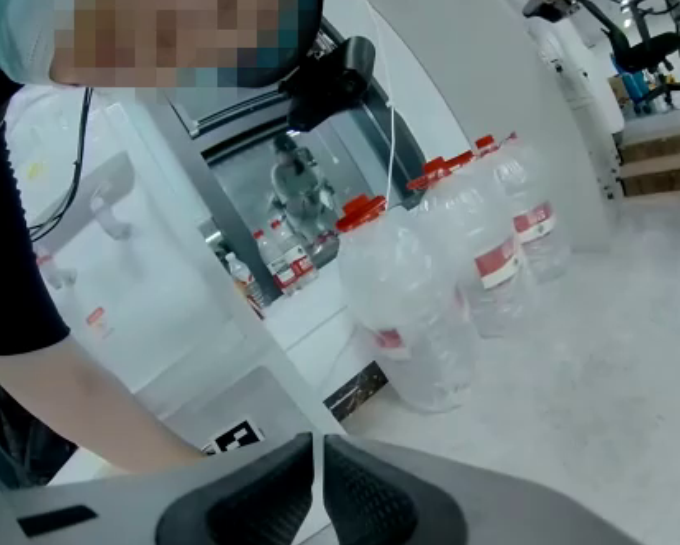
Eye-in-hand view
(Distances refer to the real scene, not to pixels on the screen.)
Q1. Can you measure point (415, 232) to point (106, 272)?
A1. 54.0 cm

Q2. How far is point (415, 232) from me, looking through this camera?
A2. 49.4 cm

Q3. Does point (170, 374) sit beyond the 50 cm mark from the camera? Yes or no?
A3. no

